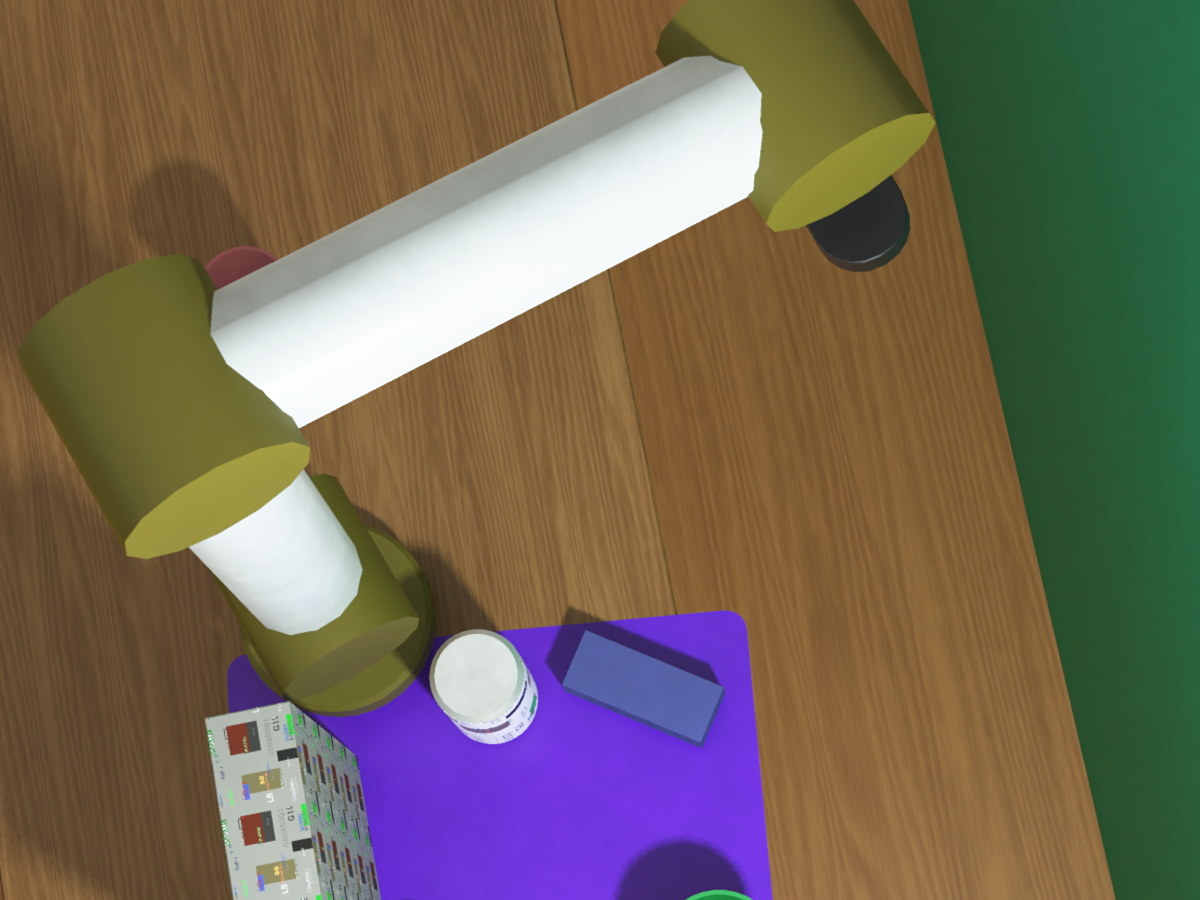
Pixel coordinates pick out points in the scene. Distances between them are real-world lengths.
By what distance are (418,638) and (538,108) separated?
1.410ft

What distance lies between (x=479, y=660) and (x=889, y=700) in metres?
0.882

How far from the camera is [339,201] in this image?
212.0cm

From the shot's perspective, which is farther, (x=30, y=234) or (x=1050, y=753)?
(x=1050, y=753)

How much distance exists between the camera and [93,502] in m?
2.077

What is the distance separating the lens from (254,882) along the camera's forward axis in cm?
171.4

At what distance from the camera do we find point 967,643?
8.886ft

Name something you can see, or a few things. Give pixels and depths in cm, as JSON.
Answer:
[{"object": "block", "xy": [643, 689], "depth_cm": 198.0}]

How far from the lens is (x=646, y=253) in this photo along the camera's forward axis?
282.2cm

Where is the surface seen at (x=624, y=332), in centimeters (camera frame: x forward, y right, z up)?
(280.4, 2.5, 12.0)

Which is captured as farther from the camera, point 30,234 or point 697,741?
point 30,234

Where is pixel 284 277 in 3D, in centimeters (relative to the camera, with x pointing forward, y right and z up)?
(141.5, -16.3, 8.9)

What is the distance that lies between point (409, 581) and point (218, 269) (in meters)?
0.270

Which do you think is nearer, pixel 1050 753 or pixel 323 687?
pixel 323 687

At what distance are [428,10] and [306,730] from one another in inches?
25.26

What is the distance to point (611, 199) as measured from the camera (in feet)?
4.740

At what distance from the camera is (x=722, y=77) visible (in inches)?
57.75

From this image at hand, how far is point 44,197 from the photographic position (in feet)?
7.008
